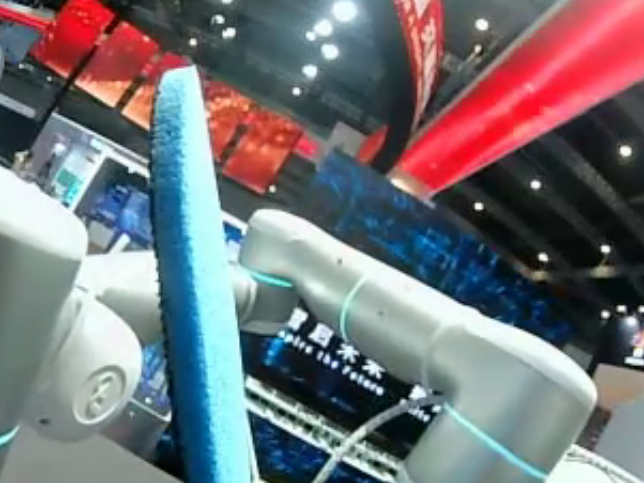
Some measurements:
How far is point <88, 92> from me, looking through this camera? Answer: 18.5 ft
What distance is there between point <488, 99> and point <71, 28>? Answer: 18.8 ft
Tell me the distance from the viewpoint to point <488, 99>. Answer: 14.8 ft
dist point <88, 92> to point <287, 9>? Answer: 9.8 ft
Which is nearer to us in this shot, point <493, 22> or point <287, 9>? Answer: point <493, 22>
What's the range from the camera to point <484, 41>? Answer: 15.4 ft
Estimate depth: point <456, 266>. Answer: 8.6 ft
